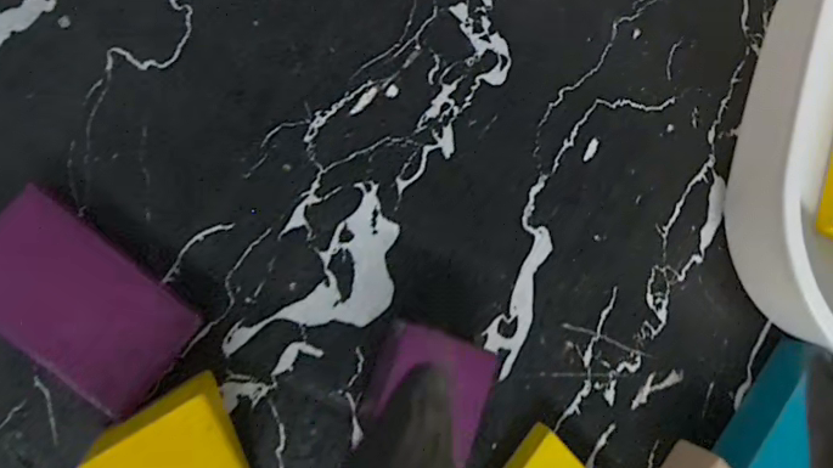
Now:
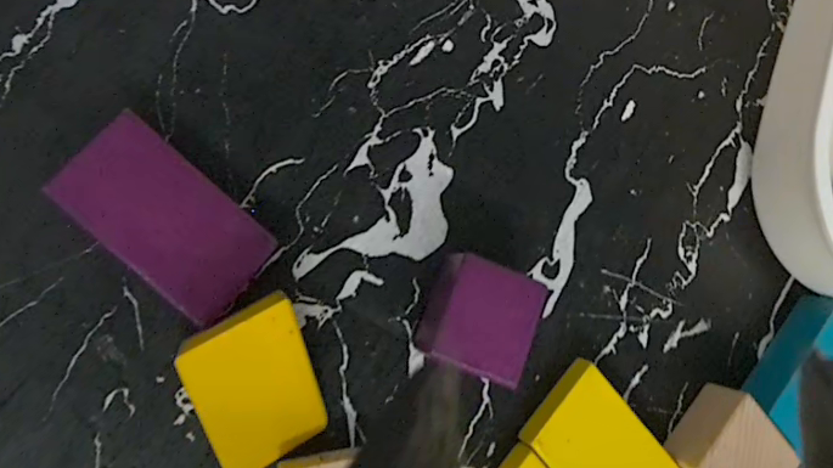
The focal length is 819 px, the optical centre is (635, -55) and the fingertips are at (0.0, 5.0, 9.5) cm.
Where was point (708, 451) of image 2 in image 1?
out of view
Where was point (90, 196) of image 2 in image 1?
out of view
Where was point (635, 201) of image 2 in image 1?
[599, 247]
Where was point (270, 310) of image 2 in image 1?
[195, 395]
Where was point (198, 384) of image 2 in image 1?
out of view
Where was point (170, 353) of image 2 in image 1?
[86, 448]
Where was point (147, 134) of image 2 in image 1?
[55, 209]
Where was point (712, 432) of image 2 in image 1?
out of view
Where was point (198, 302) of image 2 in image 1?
[115, 391]
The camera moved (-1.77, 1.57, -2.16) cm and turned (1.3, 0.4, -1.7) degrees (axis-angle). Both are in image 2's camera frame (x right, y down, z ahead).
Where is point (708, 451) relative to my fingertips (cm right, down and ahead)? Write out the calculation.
In image 1: out of view, so can't triangulate
Depth ≈ 26.7 cm
Right of the camera ≈ 2.4 cm
Down from the camera ≈ 15.5 cm
From the fingertips = (right, down, depth) − fingertips = (2.4, 15.5, 26.7) − (0.0, 5.0, 9.5) = (2.4, 10.5, 17.2) cm
Between the fingers? no
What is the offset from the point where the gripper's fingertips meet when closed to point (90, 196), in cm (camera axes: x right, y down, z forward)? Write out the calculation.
In image 1: out of view, so can't triangulate
Depth ≈ 23.0 cm
Right of the camera ≈ -15.3 cm
Down from the camera ≈ 6.6 cm
From the fingertips = (right, down, depth) − fingertips = (-15.3, 6.6, 23.0) − (0.0, 5.0, 9.5) = (-15.3, 1.6, 13.5) cm
Between the fingers? no
